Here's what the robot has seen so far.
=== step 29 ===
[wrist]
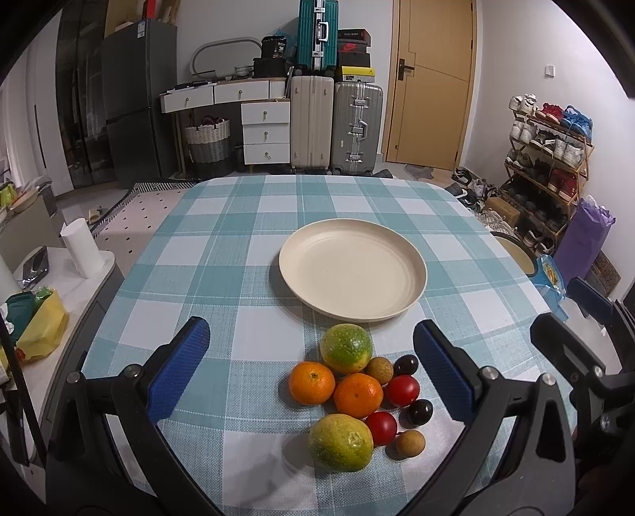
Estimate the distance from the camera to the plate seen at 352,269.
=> about 0.38 metres
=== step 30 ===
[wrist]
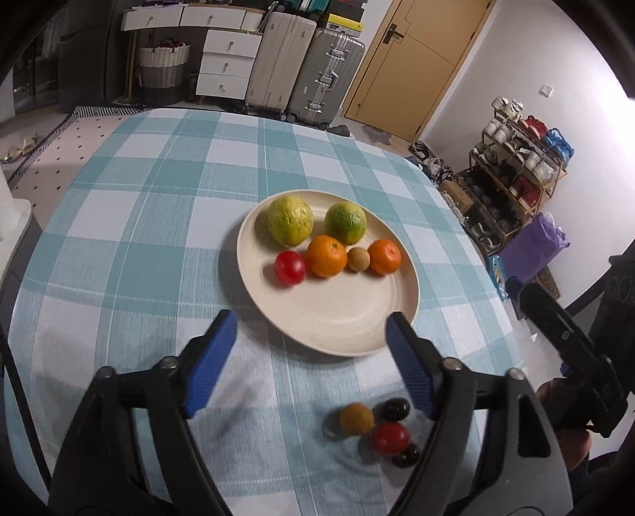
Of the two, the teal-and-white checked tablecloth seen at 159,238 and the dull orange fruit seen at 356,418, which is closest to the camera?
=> the dull orange fruit
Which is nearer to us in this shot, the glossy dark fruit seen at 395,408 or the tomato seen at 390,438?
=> the tomato
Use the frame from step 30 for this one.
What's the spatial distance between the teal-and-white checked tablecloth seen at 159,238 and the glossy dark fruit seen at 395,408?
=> about 0.30 metres
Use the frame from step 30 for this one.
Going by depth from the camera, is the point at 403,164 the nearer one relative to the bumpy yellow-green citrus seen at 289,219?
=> no
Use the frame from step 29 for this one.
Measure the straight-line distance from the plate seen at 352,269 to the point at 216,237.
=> about 0.26 metres
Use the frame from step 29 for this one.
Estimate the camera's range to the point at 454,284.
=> about 0.36 metres
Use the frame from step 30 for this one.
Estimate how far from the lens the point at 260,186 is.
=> about 0.35 metres
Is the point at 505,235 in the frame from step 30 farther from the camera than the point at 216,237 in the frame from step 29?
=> yes
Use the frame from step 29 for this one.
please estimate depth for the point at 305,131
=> about 1.73 metres
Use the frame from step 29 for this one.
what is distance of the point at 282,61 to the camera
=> about 1.42 metres
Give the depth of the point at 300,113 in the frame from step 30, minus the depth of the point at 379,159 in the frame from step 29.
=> -0.77 metres
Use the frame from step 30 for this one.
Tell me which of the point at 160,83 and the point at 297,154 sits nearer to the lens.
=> the point at 297,154
